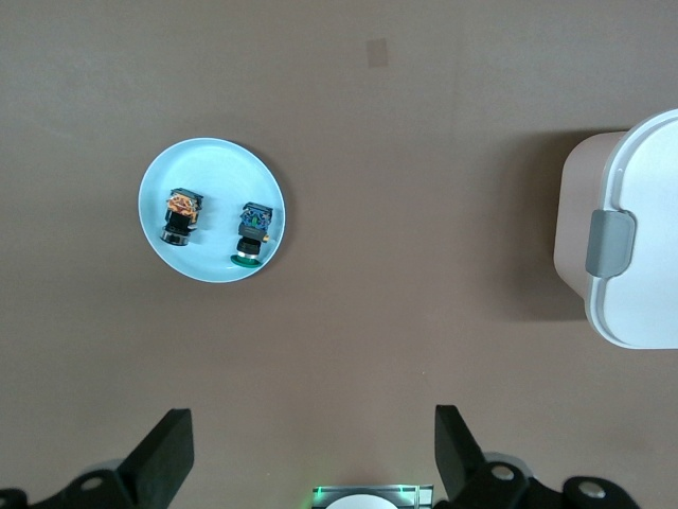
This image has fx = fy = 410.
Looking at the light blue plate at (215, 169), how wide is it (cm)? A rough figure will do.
19
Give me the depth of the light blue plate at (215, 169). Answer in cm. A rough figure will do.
52
